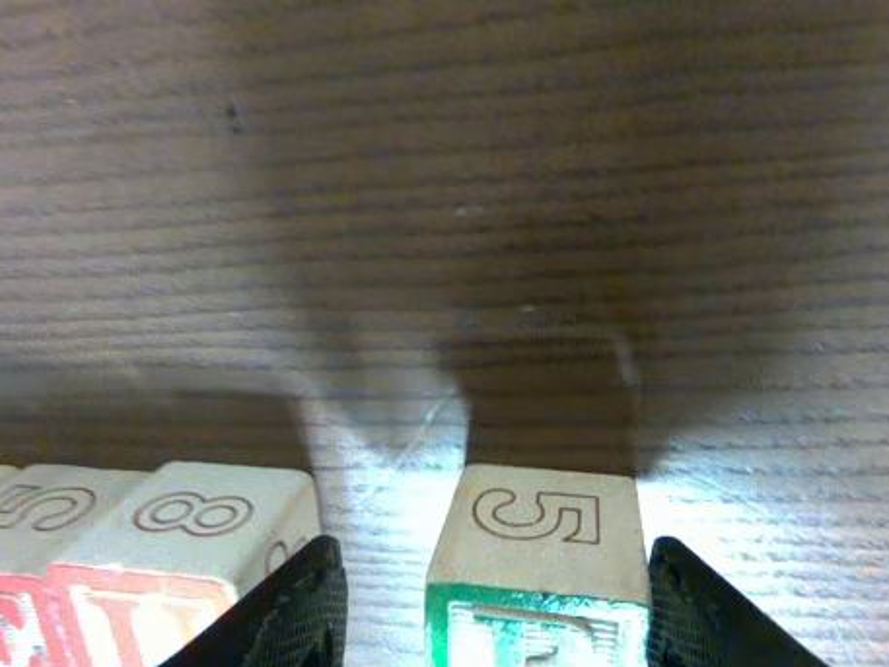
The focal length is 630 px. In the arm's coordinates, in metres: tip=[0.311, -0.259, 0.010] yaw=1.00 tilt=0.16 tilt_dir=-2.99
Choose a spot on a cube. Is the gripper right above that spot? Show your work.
Cube: at (535, 580)
Spot straight below the gripper: (480, 574)
Offset right in the image ~ 0.008 m
Offset up in the image ~ 0.008 m
Image right, in the arm's axes = (cos(yaw), sin(yaw)) = (cos(1.00), sin(1.00)) = (0.540, 0.841)
Image up, in the arm's axes = (-sin(yaw), cos(yaw)) = (-0.841, 0.540)
Move = offset right * image right + offset up * image up = 0.008 * (0.540, 0.841) + 0.008 * (-0.841, 0.540) = (-0.002, 0.011) m
New position = tip + move = (0.311, -0.259) + (-0.002, 0.011) = (0.309, -0.248) m
Length of the move = sqrt((-0.002)**2 + 0.011**2) = 0.011 m
Lined up (within 0.02 m)? 0.011 < 0.02, so yes
